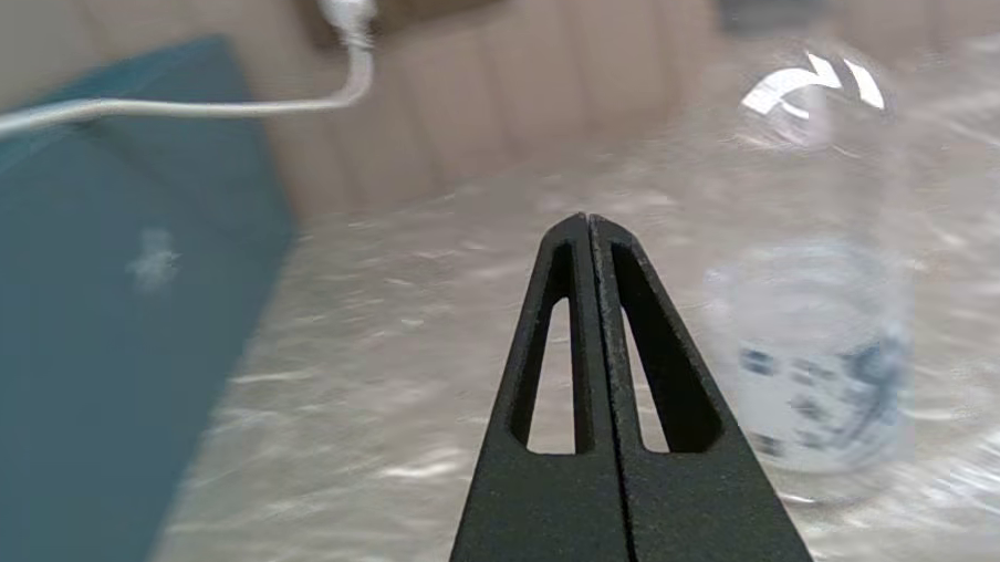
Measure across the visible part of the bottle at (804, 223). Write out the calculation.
True size ~ 5.7 cm
Edge pixels: (712, 229), (897, 218)
Size in pixels = sqrt((897 - 712)**2 + (229 - 218)**2) = 185 px
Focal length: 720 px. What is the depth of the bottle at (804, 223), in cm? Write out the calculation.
Depth = focal length * true size / size in pixels = 720 * 5.7 / 185 = 22.2 cm
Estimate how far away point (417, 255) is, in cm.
57.8
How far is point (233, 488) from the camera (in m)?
0.368
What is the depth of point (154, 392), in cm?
38.5
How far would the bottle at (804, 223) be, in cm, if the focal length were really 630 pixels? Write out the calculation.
Depth = focal length * true size / size in pixels = 630 * 5.7 / 185 = 19.4 cm
